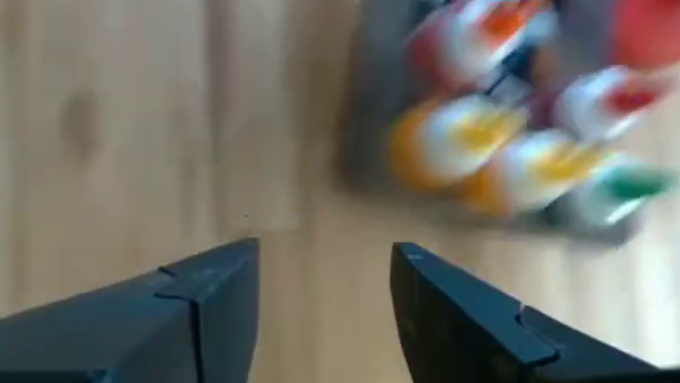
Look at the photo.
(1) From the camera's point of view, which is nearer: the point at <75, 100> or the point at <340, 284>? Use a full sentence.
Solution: In the depth comparison of the point at <75, 100> and the point at <340, 284>, the closer one is the point at <75, 100>.
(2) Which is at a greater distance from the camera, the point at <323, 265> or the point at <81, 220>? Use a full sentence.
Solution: Comparing the point at <81, 220> and the point at <323, 265>, the more distant object is the point at <323, 265>.
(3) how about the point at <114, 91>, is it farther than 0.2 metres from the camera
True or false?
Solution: True
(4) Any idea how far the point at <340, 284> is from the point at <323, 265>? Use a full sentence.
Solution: The distance from the point at <340, 284> to the point at <323, 265> is 0.015 metres.
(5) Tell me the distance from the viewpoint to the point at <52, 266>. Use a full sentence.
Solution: From where the picture was taken, the point at <52, 266> is about 0.233 metres away.
